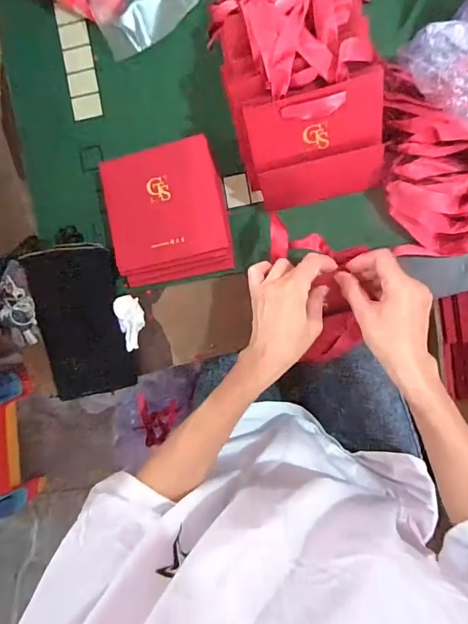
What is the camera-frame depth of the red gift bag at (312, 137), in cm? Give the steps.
Edges: (249, 160), (382, 119)
Actual size across the view ≈ 15.1 cm
Apparent size = √((382 − 249)² + (160 − 119)²) = 139 px
Focal length ≈ 400 px
Depth = focal length × actual size / apparent size = 400 × 15.1 / 139 = 43.5 cm
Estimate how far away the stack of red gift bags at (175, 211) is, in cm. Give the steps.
Edges: (154, 147), (181, 279)
Actual size across the view ≈ 16.6 cm
Apparent size = √((181 − 154)² + (279 − 147)²) = 135 px
Depth = focal length × actual size / apparent size = 400 × 16.6 / 135 = 49.2 cm
